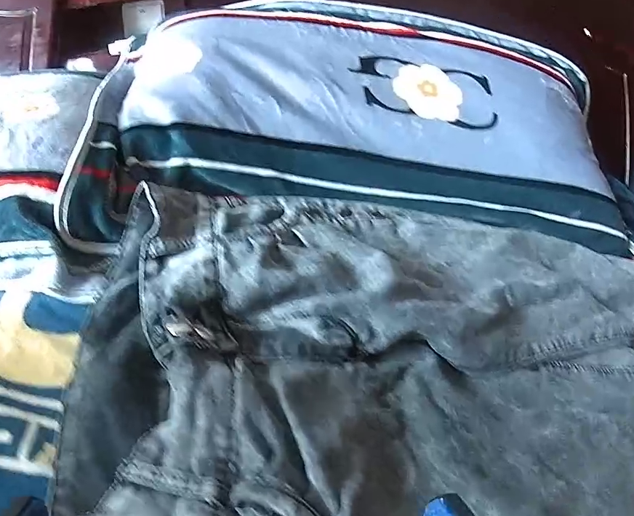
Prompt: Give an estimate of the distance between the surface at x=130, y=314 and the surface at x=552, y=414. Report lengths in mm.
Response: 335

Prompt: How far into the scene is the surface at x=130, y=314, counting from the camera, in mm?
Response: 316

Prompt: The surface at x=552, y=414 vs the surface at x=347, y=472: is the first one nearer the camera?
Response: No.

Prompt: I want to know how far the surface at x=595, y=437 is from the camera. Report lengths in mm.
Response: 284

